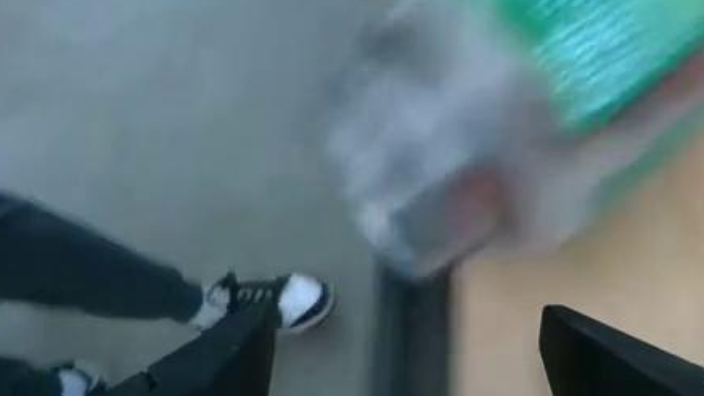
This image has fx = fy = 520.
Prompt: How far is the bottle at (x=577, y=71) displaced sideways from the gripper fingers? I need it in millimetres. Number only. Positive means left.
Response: -22

